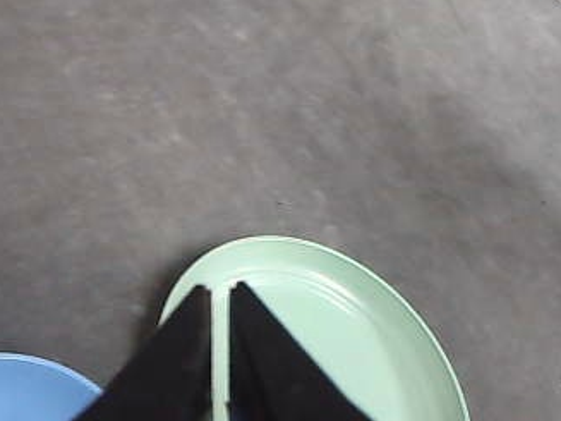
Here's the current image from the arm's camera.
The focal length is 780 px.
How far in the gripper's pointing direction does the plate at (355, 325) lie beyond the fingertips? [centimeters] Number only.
32.6

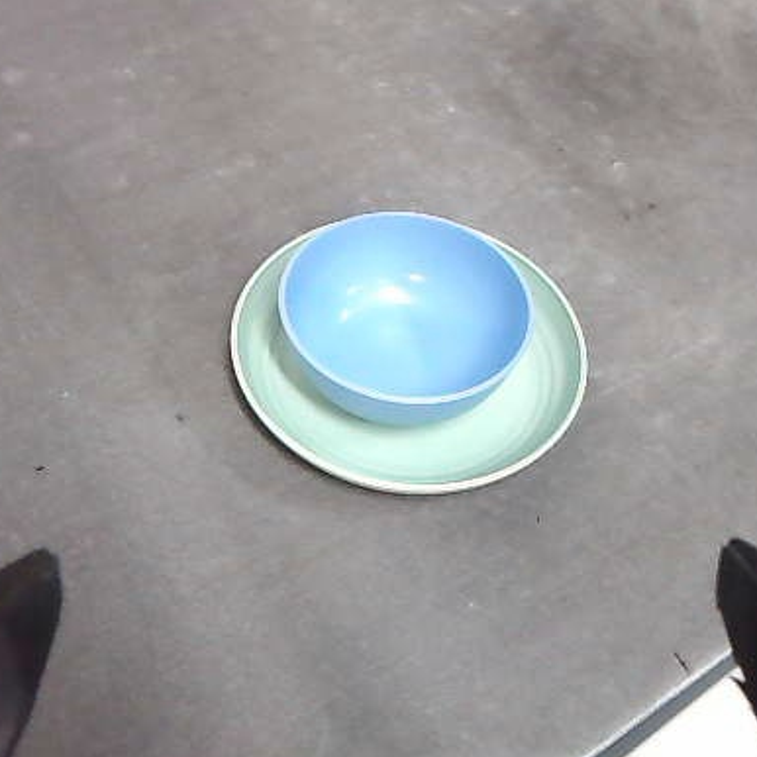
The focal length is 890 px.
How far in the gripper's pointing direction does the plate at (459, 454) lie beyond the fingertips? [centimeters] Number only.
32.1

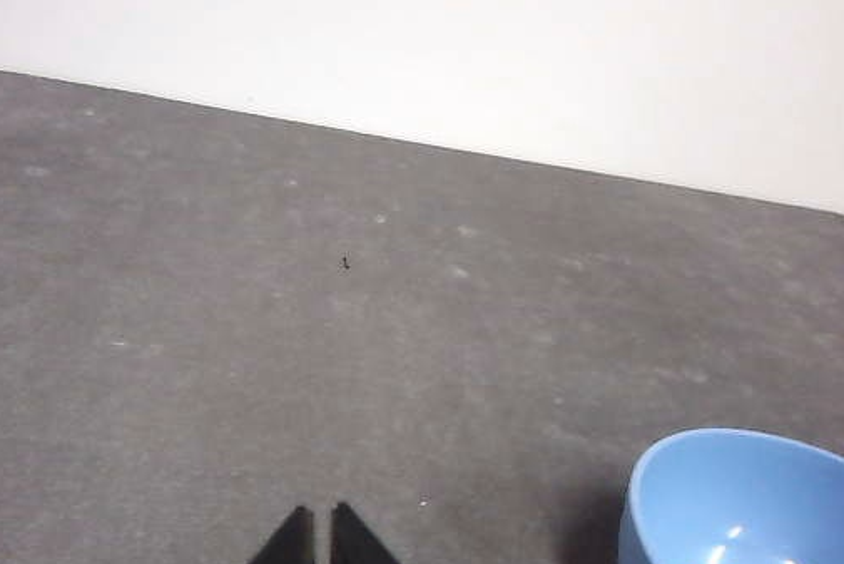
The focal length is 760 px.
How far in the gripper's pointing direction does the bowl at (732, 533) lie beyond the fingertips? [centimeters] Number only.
14.5

